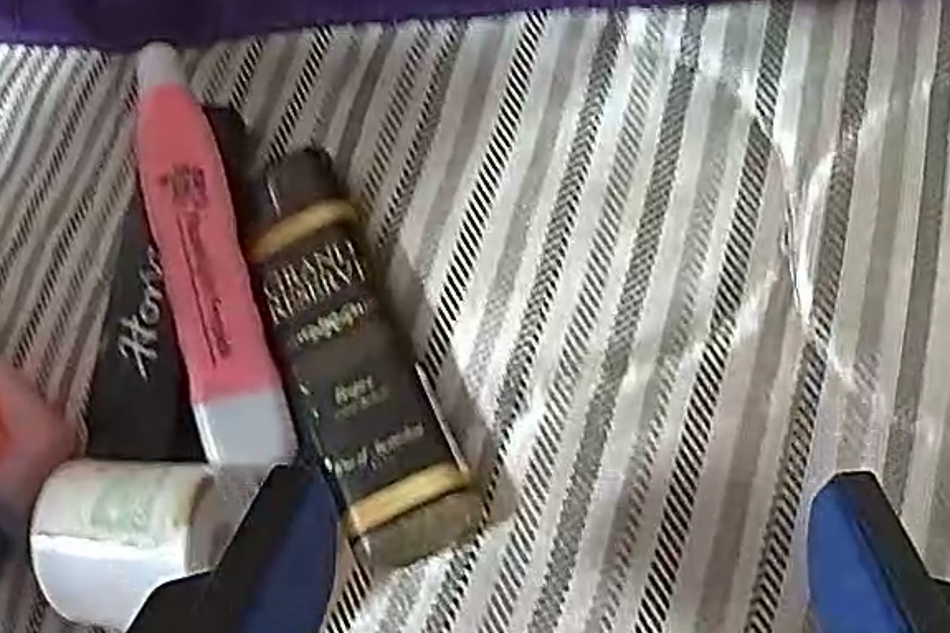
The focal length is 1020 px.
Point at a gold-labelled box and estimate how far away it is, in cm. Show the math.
Location: (364, 380)
Edge pixels: (286, 386), (409, 333)
Span in the image = sqrt((409 - 286)**2 + (386 - 333)**2) = 134 px
Real span ~ 2.3 cm
Depth = focal length * real span / span in the image = 1020 * 2.3 / 134 = 17.5 cm
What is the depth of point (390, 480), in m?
0.15
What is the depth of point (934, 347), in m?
0.15
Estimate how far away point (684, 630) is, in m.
0.14
